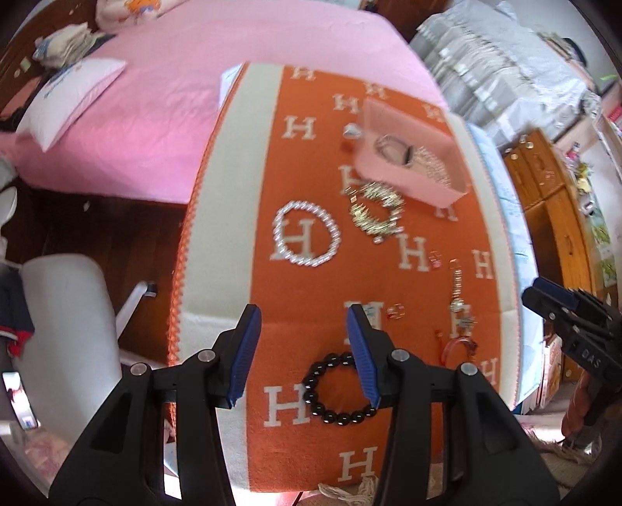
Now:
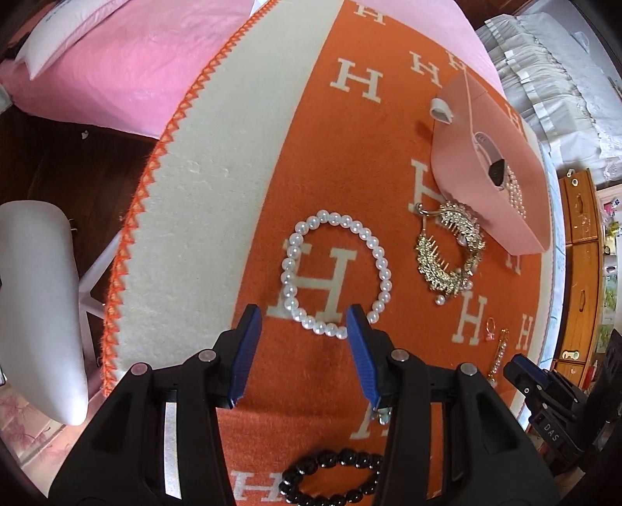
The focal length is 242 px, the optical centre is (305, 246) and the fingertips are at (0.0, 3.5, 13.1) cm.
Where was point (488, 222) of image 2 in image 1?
[402, 187]
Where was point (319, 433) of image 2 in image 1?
[321, 339]
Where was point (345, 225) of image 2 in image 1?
[302, 207]
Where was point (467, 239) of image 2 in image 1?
[387, 202]
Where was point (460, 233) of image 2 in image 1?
[381, 199]
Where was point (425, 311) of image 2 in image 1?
[368, 248]
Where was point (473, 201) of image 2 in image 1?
[387, 179]
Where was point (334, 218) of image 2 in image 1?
[296, 205]
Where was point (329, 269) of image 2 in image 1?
[300, 230]
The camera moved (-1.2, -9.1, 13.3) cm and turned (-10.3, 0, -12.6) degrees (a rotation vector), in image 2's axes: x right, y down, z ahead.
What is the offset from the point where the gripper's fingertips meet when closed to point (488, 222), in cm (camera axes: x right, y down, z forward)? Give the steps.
In image 1: (402, 187)
Lens distortion: too large to triangulate
Depth by eye ≈ 18.8 cm
Right of the camera ≈ 18.2 cm
Down from the camera ≈ -2.4 cm
From the fingertips = (right, down, depth) - fingertips = (18.2, -2.4, 18.8) - (0.0, 3.5, 13.1) = (18.2, -5.9, 5.7) cm
Would closing now pinch that exact spot? no
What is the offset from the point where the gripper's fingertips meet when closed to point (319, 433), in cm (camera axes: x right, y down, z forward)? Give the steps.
In image 1: (321, 339)
Lens distortion: too large to triangulate
Depth by eye ≈ 15.2 cm
Right of the camera ≈ 1.1 cm
Down from the camera ≈ 15.2 cm
From the fingertips = (right, down, depth) - fingertips = (1.1, 15.2, 15.2) - (0.0, 3.5, 13.1) = (1.1, 11.7, 2.1) cm
Would closing now pinch that exact spot? no
